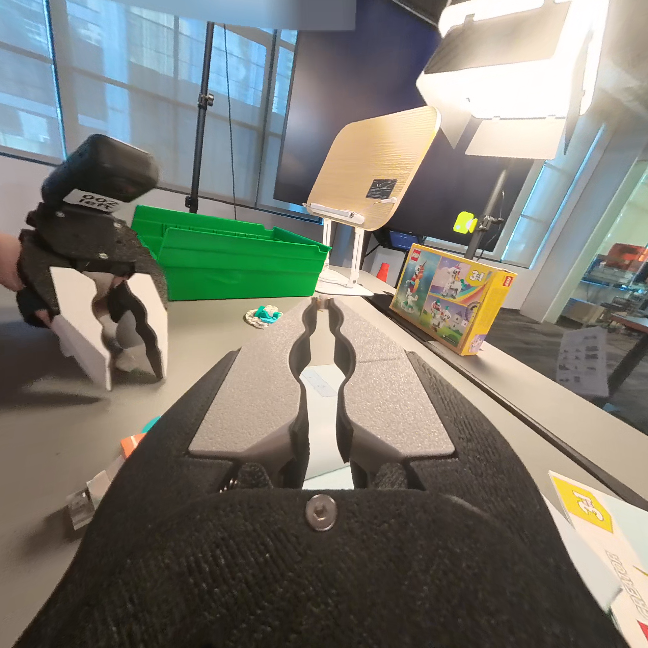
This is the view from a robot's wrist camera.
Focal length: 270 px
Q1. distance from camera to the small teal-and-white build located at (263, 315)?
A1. 38 cm

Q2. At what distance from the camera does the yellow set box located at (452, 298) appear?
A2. 45 cm

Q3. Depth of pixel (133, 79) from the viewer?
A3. 217 cm

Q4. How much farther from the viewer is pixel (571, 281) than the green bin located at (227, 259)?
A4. 384 cm

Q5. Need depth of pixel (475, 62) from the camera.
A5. 39 cm

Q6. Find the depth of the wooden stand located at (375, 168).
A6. 57 cm

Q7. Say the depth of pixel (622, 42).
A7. 245 cm

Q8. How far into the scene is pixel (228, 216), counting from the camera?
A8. 276 cm

